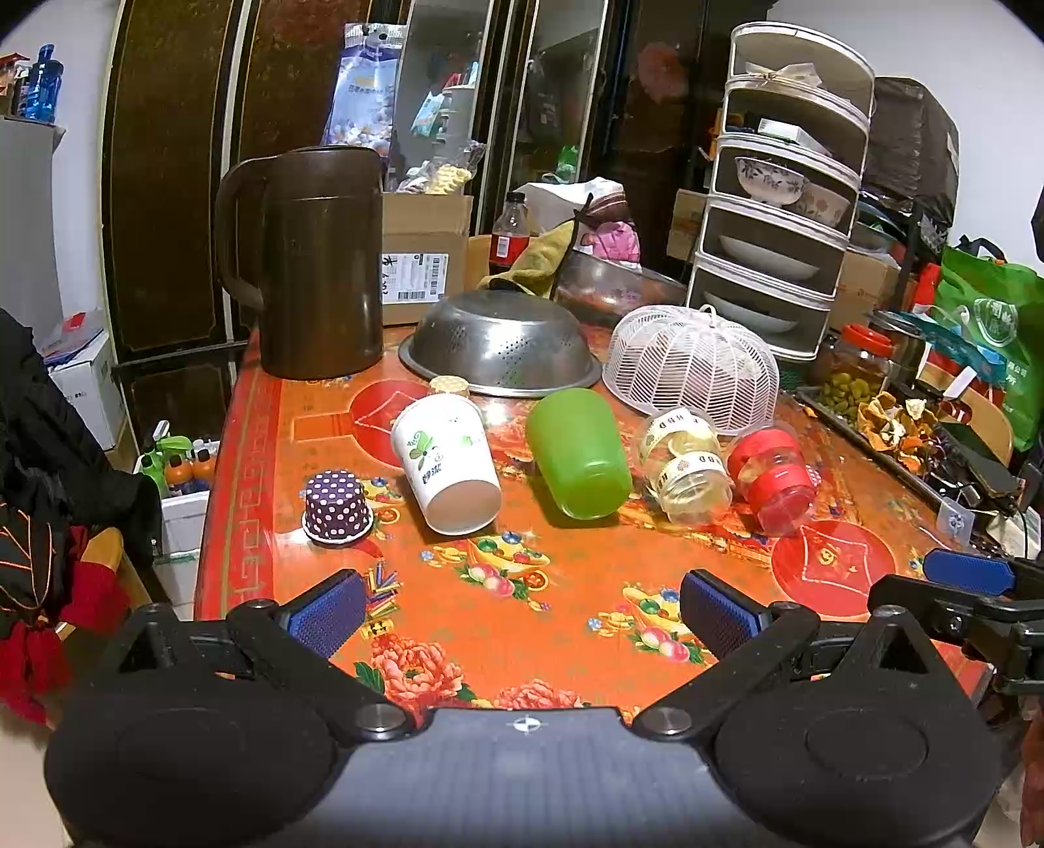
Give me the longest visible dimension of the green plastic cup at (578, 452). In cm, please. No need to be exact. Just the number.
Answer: 10
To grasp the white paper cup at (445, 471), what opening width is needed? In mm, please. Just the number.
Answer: 58
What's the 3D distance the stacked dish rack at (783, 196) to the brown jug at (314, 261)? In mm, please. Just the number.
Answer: 580
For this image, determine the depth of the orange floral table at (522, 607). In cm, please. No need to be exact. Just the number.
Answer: 27
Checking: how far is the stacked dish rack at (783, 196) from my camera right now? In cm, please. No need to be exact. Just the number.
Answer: 50
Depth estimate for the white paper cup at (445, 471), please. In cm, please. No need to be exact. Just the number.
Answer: 29
